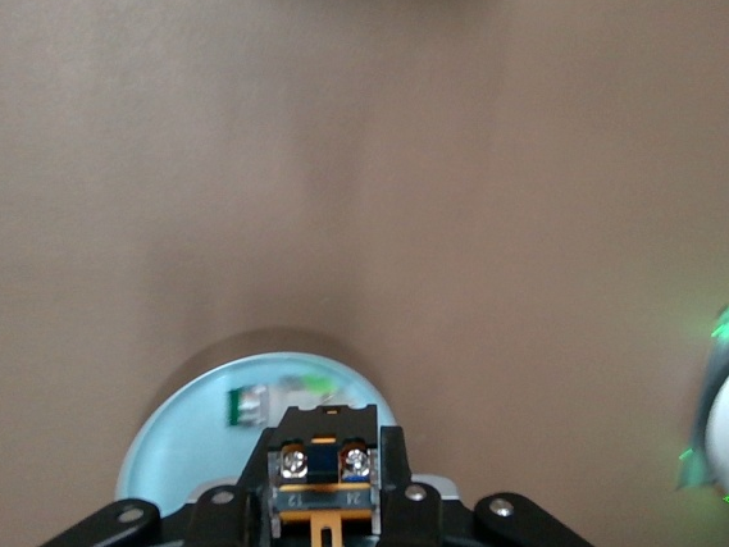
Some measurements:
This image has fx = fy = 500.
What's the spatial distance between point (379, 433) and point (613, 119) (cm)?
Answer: About 36 cm apart.
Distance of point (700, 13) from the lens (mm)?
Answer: Estimated at 403 mm.
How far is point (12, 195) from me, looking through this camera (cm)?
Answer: I'd estimate 27 cm.
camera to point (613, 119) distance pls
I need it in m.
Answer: Point (613, 119) sits about 0.39 m away.
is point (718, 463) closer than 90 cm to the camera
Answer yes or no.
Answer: Yes.
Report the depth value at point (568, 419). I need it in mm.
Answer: Around 438 mm.
